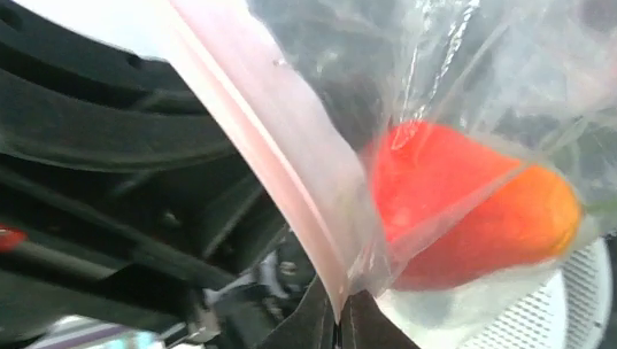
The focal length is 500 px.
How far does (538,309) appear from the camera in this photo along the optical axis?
0.258 metres

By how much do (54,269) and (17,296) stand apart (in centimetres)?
1.0

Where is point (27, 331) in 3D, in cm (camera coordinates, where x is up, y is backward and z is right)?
(-4.6, -14.9, -8.3)

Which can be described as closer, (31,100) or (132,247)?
(31,100)

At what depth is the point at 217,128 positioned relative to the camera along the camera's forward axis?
0.476 feet

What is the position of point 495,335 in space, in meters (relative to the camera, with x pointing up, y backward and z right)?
(-0.095, -0.279, 0.110)

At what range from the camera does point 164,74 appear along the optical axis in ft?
0.502

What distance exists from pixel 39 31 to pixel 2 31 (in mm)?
11

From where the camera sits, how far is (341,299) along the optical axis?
4.42 inches

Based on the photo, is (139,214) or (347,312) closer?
(347,312)

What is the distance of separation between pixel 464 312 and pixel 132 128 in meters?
0.237

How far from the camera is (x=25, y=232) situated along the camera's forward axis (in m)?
0.113

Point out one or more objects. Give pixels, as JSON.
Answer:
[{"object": "zipper strip", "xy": [254, 123]}]

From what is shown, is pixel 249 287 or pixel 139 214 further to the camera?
pixel 249 287

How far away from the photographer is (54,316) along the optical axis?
0.475 ft

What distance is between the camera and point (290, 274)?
1.670 feet

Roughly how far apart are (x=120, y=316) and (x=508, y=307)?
21.2 centimetres

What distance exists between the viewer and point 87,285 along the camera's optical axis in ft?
0.441
